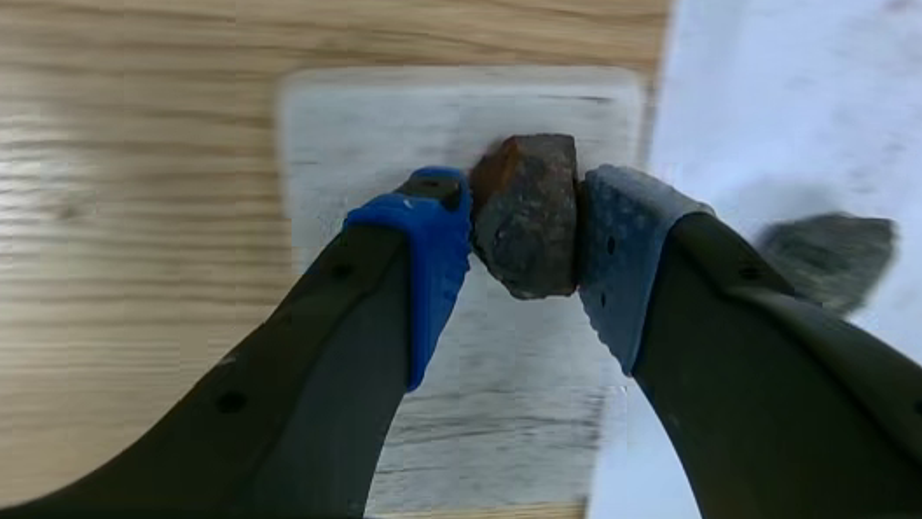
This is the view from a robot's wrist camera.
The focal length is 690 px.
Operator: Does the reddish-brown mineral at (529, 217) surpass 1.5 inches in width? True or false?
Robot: False
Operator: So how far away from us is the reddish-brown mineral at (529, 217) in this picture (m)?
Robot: ~0.130 meters
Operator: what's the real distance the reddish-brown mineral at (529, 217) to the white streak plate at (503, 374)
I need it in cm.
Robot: ~3.2 centimeters
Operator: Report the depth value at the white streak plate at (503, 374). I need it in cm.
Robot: ~13.6 centimeters
